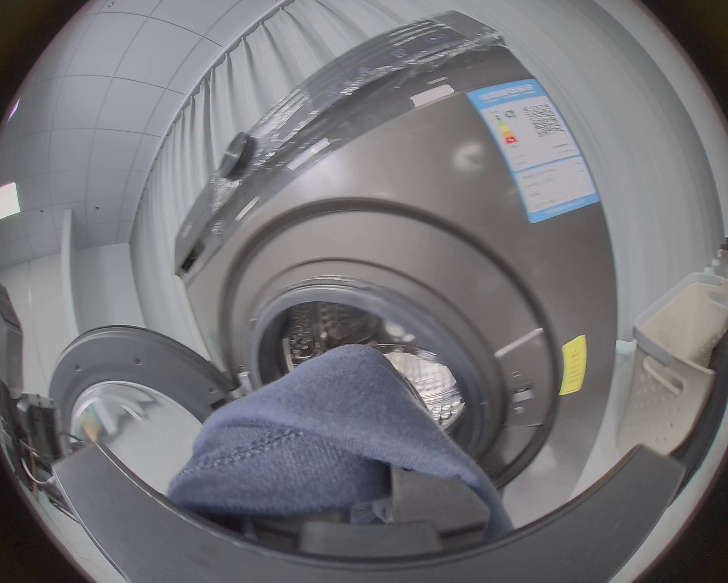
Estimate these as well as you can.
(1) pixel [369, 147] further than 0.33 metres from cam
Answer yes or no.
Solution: no
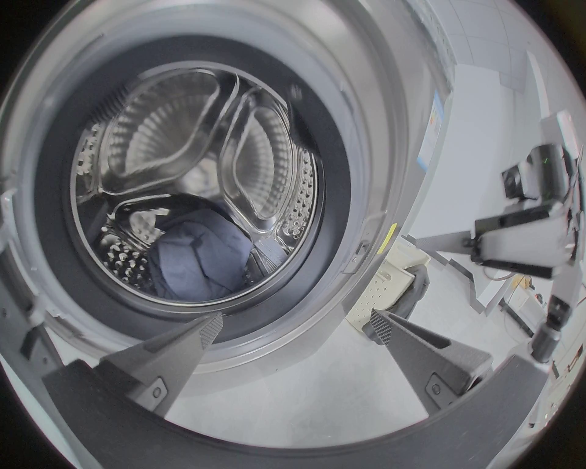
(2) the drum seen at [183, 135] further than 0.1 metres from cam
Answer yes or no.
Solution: yes
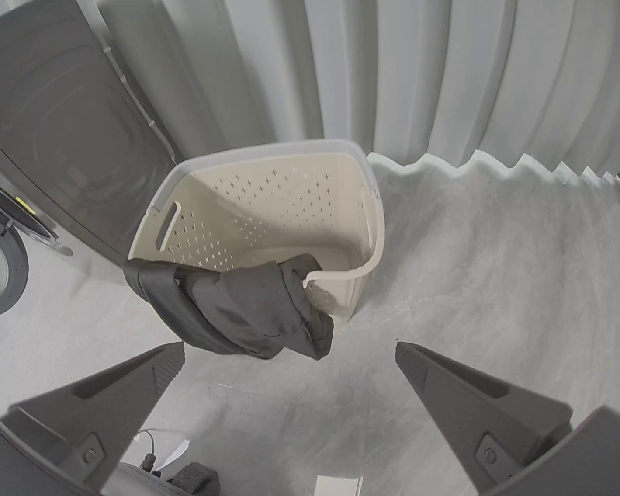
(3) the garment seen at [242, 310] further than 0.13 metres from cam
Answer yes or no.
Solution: yes
